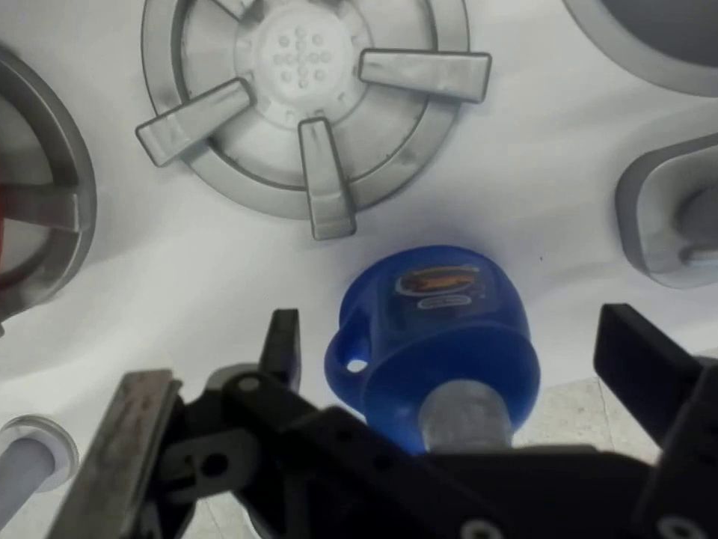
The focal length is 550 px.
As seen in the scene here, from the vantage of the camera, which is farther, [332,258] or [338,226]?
[332,258]

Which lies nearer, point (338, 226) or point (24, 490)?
point (338, 226)

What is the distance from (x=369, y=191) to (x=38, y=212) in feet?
0.441

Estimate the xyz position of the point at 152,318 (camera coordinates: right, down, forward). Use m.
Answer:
(-0.098, 0.023, 0.260)

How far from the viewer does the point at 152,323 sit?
0.261 m

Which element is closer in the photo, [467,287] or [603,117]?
[467,287]

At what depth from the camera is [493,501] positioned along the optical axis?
0.080m

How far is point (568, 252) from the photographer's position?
0.238 metres

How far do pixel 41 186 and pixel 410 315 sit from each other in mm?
163

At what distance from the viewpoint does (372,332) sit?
0.183 m

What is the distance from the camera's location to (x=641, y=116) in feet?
0.715

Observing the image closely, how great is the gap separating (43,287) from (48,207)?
48 mm

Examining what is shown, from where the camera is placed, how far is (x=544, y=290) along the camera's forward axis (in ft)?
0.801

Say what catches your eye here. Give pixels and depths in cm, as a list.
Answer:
- bottle (431, 299): 17.9 cm

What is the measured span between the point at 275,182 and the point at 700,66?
0.171 meters

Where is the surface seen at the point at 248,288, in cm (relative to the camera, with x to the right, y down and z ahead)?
(-5.1, 0.9, 25.2)

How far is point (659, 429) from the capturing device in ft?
0.428

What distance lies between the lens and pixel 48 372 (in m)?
0.274
